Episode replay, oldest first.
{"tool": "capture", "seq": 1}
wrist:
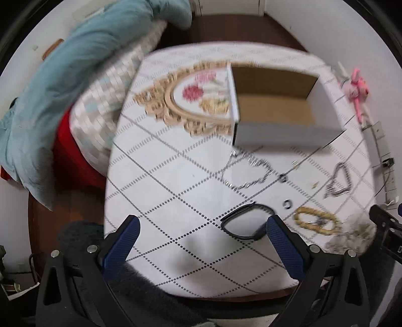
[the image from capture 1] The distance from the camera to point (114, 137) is 276 mm.
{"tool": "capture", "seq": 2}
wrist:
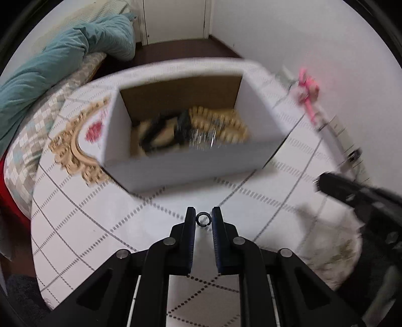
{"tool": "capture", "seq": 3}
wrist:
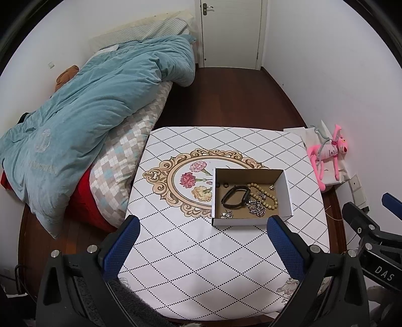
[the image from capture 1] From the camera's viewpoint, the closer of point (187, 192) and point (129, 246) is point (129, 246).
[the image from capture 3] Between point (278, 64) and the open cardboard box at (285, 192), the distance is 1812 mm.
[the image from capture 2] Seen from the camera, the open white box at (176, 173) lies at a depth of 155 mm.
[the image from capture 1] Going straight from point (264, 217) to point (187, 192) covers 123 mm.
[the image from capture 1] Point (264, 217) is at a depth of 206 mm.
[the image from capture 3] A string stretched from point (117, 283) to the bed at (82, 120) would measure 459 mm.
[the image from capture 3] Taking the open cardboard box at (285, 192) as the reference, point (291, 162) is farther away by 111 mm.
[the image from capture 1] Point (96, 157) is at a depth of 308 mm.
